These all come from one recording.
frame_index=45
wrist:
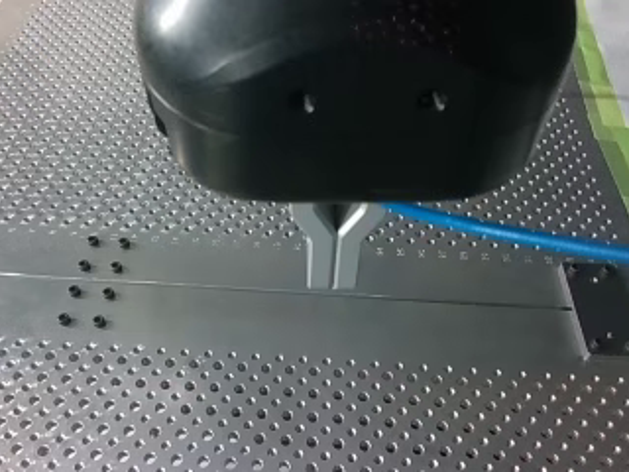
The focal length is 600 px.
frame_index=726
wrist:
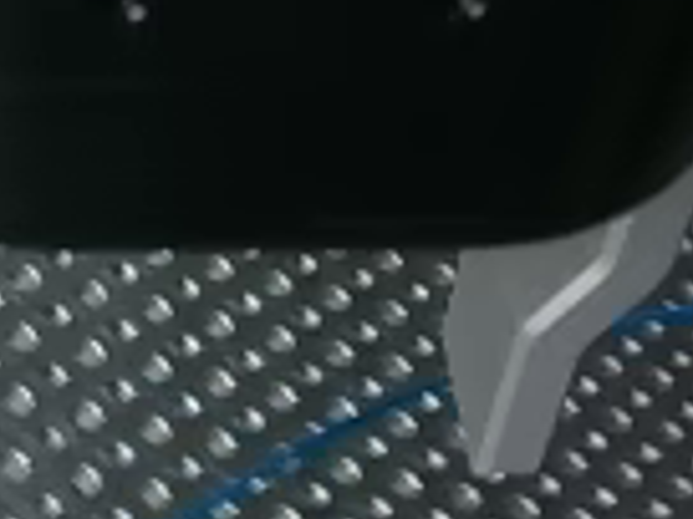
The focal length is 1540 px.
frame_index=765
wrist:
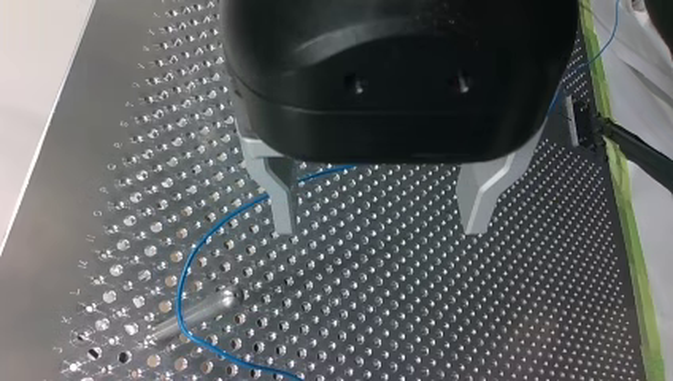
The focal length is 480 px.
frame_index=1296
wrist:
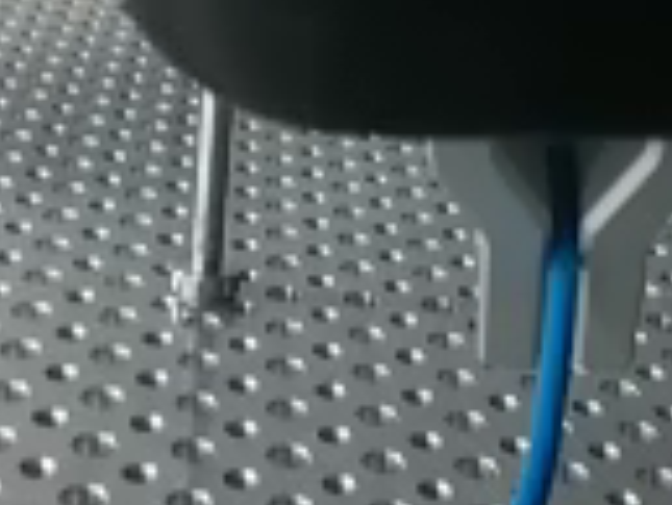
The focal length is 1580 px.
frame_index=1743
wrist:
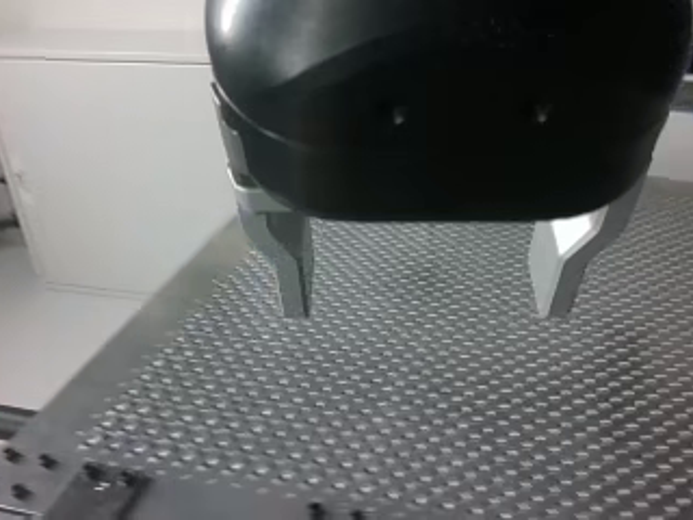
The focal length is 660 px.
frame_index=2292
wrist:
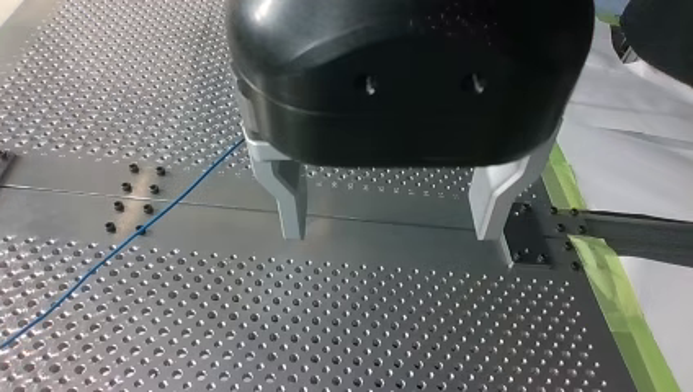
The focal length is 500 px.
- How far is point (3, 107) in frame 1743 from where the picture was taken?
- 71.0 inches
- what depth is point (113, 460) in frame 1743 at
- 19.8 inches
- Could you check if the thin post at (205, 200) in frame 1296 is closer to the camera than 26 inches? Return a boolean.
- True
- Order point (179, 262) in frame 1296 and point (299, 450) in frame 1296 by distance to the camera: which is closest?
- Point (299, 450) in frame 1296
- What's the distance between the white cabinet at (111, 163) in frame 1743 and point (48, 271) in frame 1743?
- 19.5 inches
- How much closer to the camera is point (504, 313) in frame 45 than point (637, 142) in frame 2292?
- 10.6 inches
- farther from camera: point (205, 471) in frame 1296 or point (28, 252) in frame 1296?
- Point (28, 252) in frame 1296
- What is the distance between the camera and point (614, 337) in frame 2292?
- 21.2 inches
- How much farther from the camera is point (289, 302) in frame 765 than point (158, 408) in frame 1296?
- 3.4 inches
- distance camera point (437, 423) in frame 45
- 18.4 inches
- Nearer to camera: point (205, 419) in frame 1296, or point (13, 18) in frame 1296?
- Point (205, 419) in frame 1296
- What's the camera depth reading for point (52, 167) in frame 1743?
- 73.4 inches
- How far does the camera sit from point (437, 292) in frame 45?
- 21.7 inches
